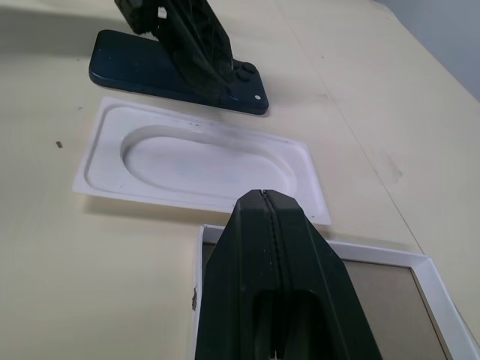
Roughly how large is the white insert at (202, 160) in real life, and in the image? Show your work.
Real span ≈ 17.7 cm
Edge pixels: (88, 144), (316, 177)
Apparent span = √((316 - 88)² + (177 - 144)²) = 230 px
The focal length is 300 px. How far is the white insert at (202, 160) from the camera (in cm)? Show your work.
Distance = focal length · real span / apparent span = 300 · 17.7 / 230 = 23.1 cm
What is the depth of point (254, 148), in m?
0.254
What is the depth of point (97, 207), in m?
0.180
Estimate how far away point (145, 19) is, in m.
0.208
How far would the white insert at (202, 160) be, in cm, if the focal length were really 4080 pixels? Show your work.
Distance = focal length · real span / apparent span = 4080 · 17.7 / 230 = 314.0 cm
